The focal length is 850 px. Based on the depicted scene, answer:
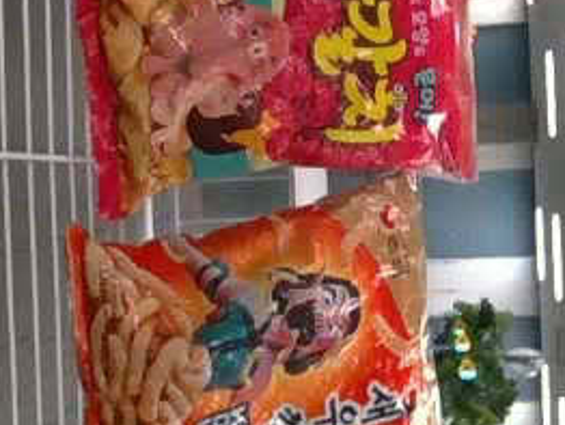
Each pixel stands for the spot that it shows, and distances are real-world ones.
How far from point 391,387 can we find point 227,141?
0.550 ft

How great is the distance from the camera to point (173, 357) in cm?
43.0

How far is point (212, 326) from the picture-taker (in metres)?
0.437

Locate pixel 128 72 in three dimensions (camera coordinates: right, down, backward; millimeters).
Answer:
(-81, -74, -440)

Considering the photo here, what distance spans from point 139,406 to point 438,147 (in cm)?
21.5

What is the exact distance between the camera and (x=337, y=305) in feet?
1.513

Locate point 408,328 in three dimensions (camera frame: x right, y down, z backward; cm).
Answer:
(7.0, 6.5, -48.4)

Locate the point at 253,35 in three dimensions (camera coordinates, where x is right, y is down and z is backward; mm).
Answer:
(-16, -93, -440)

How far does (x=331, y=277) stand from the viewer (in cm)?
46.0

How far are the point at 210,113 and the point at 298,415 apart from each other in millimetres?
171

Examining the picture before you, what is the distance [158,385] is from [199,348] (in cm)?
2.8

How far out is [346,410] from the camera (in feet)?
1.575

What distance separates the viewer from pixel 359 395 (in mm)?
480

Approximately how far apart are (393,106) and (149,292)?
0.164m

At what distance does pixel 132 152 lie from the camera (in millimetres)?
448

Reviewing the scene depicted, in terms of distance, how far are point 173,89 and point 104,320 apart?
124 millimetres

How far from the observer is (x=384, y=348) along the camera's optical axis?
47.8cm

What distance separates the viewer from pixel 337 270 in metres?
0.461
